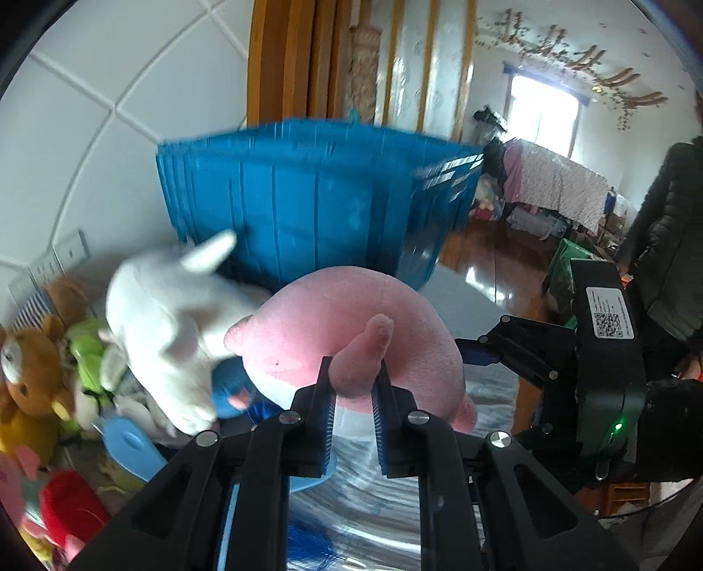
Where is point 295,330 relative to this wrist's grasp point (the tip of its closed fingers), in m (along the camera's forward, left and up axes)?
(0.006, 0.029, 0.018)

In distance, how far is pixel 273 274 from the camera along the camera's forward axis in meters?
0.347

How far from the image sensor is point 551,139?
107.18 inches

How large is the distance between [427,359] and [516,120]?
4583mm

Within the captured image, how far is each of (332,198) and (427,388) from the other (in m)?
0.176

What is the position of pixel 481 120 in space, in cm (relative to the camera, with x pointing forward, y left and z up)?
(290.2, -184.0, 251.5)

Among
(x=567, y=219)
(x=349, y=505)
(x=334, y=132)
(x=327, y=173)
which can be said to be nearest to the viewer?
(x=327, y=173)

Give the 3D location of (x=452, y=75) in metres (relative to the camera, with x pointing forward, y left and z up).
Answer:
(1.046, -0.562, 1.238)

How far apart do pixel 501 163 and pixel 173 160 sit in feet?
12.254

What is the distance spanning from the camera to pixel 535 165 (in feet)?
8.317

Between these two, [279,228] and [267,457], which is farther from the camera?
[279,228]

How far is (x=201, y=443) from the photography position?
62 mm

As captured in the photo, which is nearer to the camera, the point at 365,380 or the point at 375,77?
the point at 365,380

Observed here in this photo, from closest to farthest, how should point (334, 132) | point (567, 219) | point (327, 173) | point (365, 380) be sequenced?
point (365, 380) → point (327, 173) → point (334, 132) → point (567, 219)

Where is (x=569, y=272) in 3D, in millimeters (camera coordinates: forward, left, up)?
(1508, -1604, 188)

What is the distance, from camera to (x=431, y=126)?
1.295 meters

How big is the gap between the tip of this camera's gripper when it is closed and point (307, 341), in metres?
0.025

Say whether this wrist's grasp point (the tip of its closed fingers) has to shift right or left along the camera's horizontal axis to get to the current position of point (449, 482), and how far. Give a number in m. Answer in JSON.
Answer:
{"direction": "right", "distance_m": 0.024}

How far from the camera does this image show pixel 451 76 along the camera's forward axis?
105.2 cm

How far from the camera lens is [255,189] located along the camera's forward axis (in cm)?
28.0

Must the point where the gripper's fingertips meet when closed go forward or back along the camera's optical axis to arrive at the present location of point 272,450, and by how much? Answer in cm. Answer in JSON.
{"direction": "back", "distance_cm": 6.6}

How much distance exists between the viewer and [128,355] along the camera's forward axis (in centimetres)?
21.6

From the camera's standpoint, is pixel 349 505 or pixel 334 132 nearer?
pixel 349 505

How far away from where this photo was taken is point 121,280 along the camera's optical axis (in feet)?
0.843

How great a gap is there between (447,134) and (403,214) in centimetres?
147.6

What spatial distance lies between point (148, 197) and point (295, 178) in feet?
2.023

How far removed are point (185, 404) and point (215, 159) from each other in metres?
0.304
